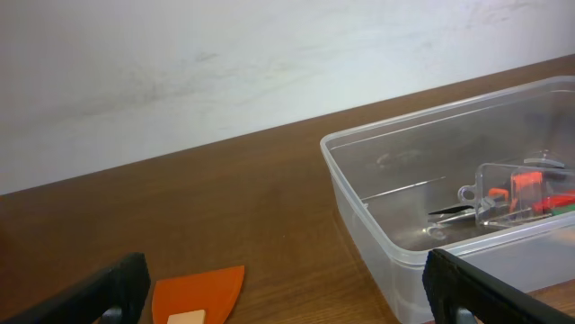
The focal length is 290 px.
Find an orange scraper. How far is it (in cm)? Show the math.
Pixel: (207, 292)
Opposite edges: (152, 308), (238, 293)
Span in the image = sqrt((238 - 152)**2 + (308 - 293)**2) = 87 px
Real span ~ 8.4 cm
Distance from the camera = focal length * real span / span in the image = 290 * 8.4 / 87 = 28.0 cm
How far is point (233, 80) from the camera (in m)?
0.571
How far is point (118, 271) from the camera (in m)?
0.079
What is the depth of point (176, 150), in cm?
61.3
